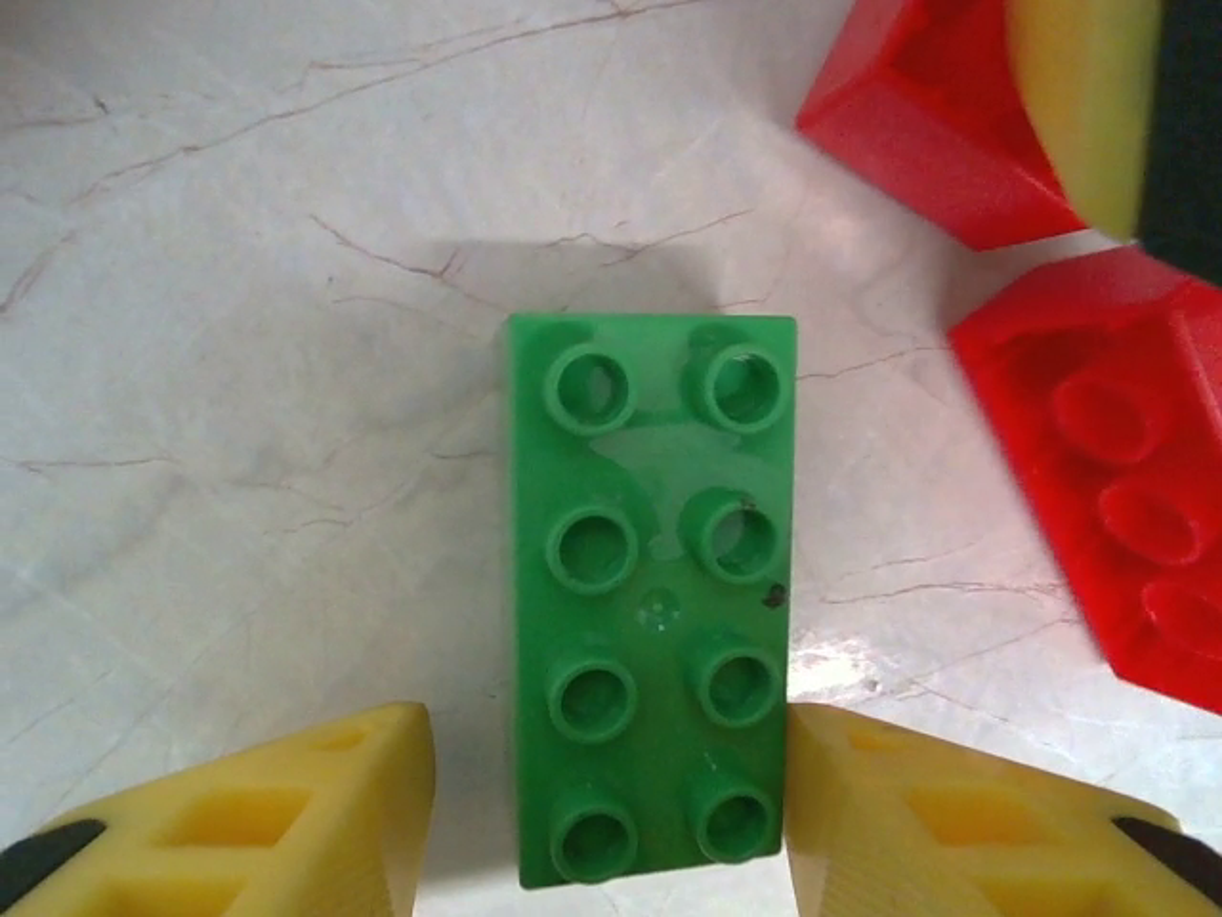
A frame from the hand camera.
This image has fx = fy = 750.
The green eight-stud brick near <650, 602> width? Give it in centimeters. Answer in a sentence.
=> The breadth of the green eight-stud brick near <650, 602> is about 3.0 cm.
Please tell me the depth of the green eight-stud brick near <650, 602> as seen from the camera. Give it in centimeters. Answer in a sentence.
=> The camera is separated from the green eight-stud brick near <650, 602> by 8.1 cm.
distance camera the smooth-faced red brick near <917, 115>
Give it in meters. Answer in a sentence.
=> Seen from the camera, the smooth-faced red brick near <917, 115> lies at a depth of 0.081 m.
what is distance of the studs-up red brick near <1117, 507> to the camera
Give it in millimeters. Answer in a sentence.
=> Measured from the camera, the studs-up red brick near <1117, 507> is 95 mm away.
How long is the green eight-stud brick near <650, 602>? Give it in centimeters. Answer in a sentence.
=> Measured end to end, the green eight-stud brick near <650, 602> is approximately 6.2 cm.
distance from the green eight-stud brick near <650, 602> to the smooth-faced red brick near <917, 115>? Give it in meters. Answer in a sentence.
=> The actual distance between the green eight-stud brick near <650, 602> and the smooth-faced red brick near <917, 115> is close to 0.061 m.
